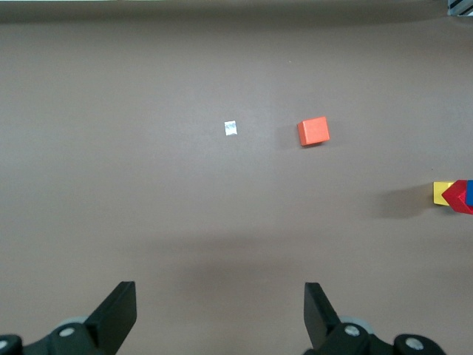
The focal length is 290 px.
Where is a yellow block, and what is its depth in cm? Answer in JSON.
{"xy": [440, 186], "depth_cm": 62.7}
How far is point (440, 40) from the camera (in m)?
0.629
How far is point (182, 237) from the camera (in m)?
0.637
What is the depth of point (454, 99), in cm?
63.6
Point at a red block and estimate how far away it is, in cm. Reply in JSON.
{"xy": [454, 195], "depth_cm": 57.0}
